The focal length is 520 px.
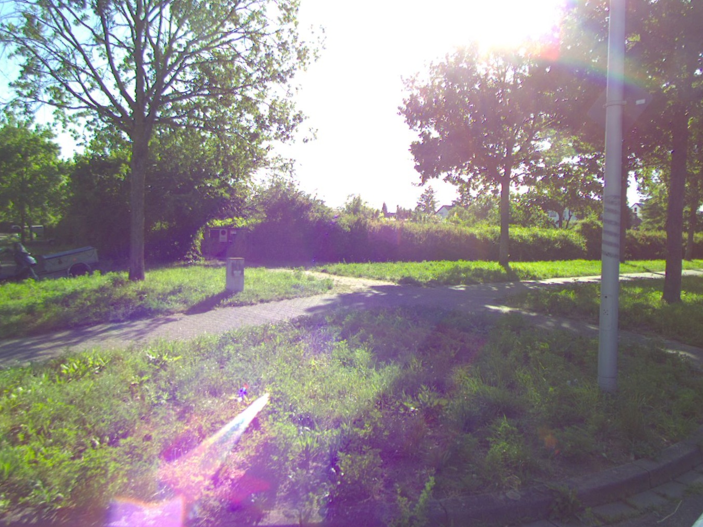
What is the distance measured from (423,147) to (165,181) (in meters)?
9.81

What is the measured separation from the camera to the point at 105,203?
20.7 metres

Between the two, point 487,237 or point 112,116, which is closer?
point 112,116

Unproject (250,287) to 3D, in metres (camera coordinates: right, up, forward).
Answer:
(-2.02, -0.46, 10.28)

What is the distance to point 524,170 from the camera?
2145cm

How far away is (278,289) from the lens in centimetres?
1096

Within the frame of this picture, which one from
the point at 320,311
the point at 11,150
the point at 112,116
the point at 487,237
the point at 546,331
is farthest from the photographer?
the point at 487,237

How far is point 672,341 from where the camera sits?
7941 mm

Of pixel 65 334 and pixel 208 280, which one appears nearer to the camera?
pixel 65 334

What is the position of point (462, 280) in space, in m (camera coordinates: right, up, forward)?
(3.15, -0.47, 15.04)

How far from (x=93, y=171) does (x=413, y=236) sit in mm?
15752

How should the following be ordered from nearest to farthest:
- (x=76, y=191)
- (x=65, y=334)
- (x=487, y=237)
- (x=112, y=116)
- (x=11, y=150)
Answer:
(x=65, y=334) < (x=112, y=116) < (x=76, y=191) < (x=11, y=150) < (x=487, y=237)

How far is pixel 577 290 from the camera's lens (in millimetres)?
12716

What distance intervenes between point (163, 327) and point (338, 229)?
59.0 ft

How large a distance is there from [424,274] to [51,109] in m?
10.3

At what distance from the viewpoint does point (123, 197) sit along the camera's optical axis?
70.2 feet

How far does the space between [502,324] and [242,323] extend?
3.83 metres

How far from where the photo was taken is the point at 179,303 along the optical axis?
9.07 meters

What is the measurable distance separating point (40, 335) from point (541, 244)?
30.7 metres

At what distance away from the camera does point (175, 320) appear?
26.8 feet

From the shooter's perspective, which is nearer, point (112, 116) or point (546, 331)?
point (546, 331)

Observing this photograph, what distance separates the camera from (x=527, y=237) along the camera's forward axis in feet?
106

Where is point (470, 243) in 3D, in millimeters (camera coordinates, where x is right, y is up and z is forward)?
(6788, 1096, 30174)
